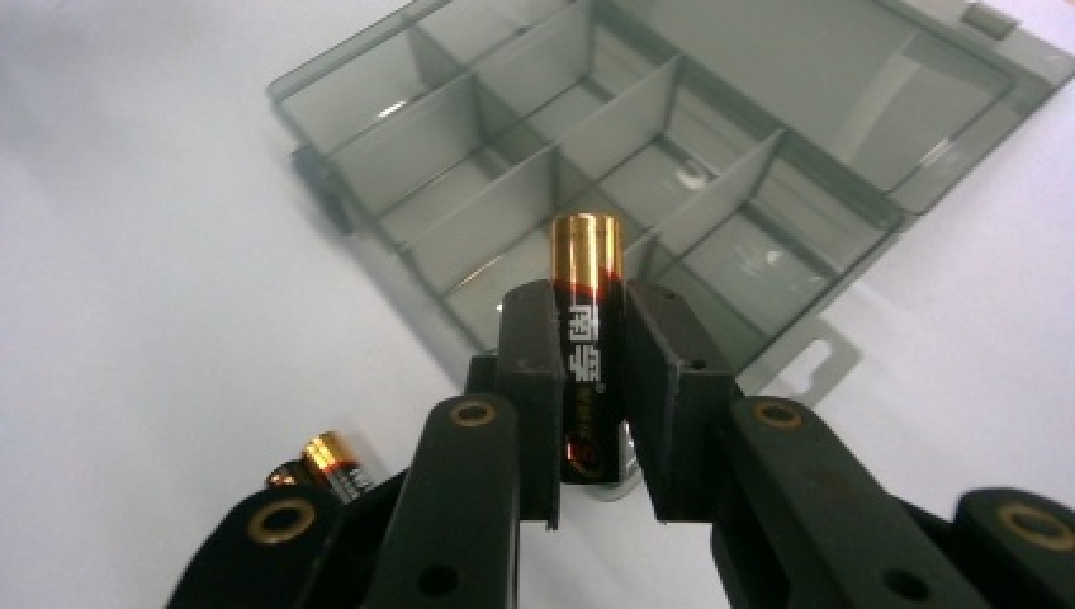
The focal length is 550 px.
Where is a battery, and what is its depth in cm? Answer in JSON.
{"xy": [586, 249], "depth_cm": 10.4}
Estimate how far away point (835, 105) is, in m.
0.240
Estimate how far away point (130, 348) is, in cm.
21.7
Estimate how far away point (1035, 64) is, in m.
0.237
